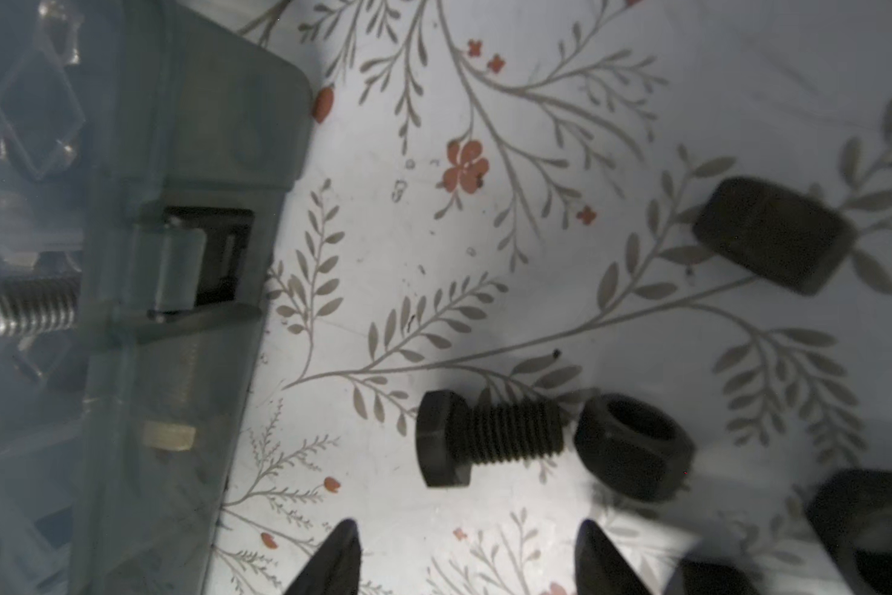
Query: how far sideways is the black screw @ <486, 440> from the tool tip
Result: right: 0.006 meters
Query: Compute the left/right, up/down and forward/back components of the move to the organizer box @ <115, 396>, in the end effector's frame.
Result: left: 0.083 meters, up: 0.026 meters and forward: 0.018 meters
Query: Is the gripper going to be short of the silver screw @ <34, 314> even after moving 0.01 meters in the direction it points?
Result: yes
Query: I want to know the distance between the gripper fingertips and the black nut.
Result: 0.044 meters
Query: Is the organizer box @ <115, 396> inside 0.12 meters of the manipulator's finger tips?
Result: yes
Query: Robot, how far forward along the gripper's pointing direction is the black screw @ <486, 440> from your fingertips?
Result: 0.015 meters
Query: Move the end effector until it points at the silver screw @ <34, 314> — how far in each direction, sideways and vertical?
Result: left: 0.116 meters and up: 0.037 meters
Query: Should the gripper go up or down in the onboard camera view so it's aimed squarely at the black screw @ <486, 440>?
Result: up
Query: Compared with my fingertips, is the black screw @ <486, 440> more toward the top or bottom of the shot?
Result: top
